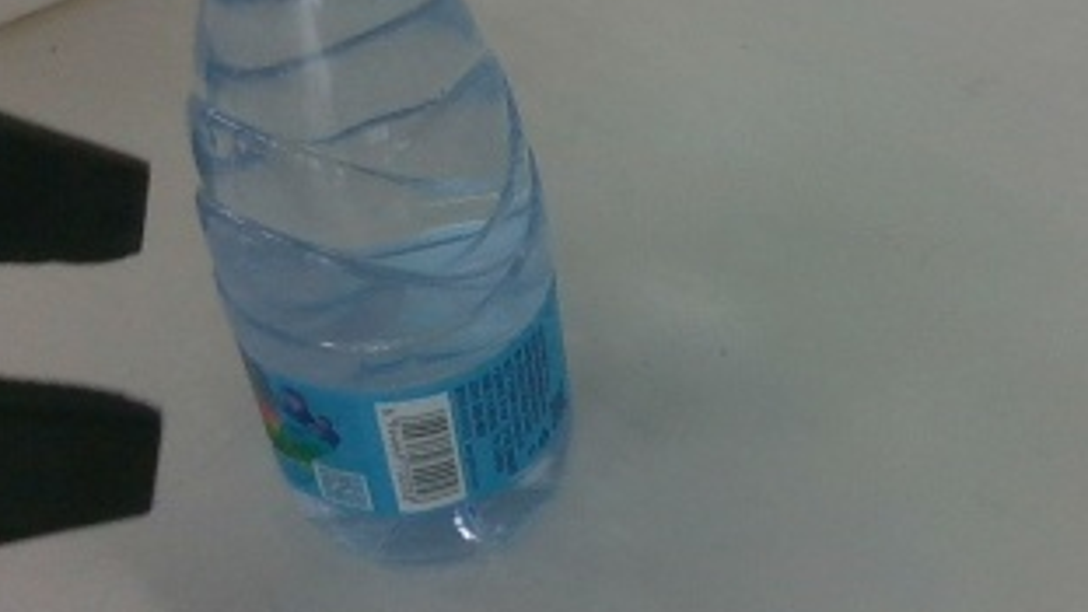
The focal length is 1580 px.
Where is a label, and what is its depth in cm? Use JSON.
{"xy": [411, 452], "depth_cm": 31.9}
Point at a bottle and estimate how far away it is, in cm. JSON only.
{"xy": [372, 215], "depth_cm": 28.2}
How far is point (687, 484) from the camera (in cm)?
37.2
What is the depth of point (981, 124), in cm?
47.8
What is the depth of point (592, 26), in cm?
51.5
